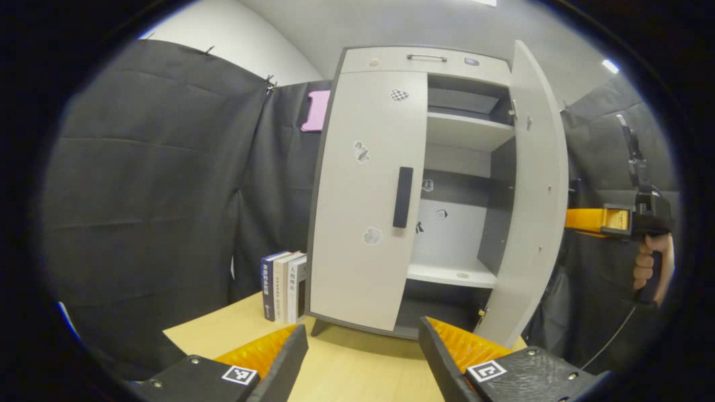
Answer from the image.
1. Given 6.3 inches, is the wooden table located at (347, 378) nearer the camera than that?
no
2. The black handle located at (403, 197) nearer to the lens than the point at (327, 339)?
yes
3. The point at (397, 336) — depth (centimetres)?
47.5
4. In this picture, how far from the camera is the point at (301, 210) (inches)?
42.7
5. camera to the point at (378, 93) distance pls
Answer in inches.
20.4
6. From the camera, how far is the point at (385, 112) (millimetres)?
509
